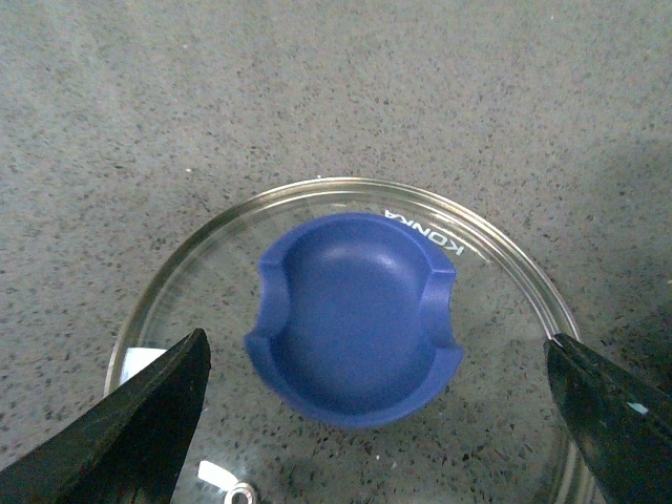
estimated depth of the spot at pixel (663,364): 150 millimetres
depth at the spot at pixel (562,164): 210 millimetres
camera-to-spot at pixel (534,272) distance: 170 millimetres
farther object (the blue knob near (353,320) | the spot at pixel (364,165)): the spot at pixel (364,165)
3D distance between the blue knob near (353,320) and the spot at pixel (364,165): 116 millimetres
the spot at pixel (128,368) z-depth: 148 millimetres
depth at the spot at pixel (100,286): 171 millimetres
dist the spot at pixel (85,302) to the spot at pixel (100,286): 9 millimetres
